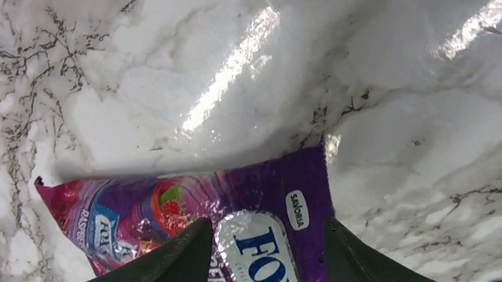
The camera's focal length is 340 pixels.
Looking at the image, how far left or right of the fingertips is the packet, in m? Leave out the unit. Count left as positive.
-0.001
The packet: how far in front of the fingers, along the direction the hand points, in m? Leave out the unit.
0.015
